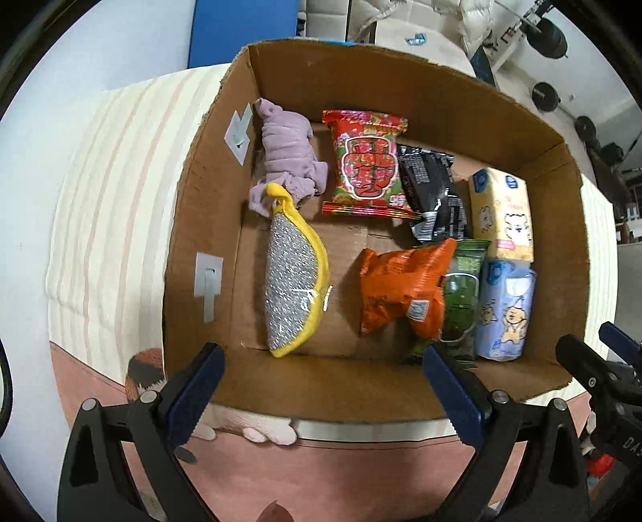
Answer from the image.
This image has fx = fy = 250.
<question>What distance separates the point at (x=206, y=86) from the camera?
[A] 23.3 centimetres [B] 97.8 centimetres [C] 11.4 centimetres [D] 47.8 centimetres</question>
<answer>A</answer>
<question>What's the distance to the point at (x=390, y=457) from the camera position?
[A] 22.6 centimetres [B] 35.5 centimetres</question>
<answer>A</answer>
<question>closest to cam between the point at (x=170, y=211) and the point at (x=390, y=278)?
[A] the point at (x=170, y=211) [B] the point at (x=390, y=278)</question>
<answer>B</answer>
<question>Measure how far the point at (x=170, y=211) and the point at (x=118, y=255) are from each other.
[A] 5.1 centimetres [B] 9.2 centimetres [C] 16.5 centimetres [D] 2.8 centimetres</question>
<answer>B</answer>
<question>Please report the distance between the lens and the point at (x=118, y=255).
[A] 22.1 centimetres [B] 10.7 centimetres</question>
<answer>A</answer>
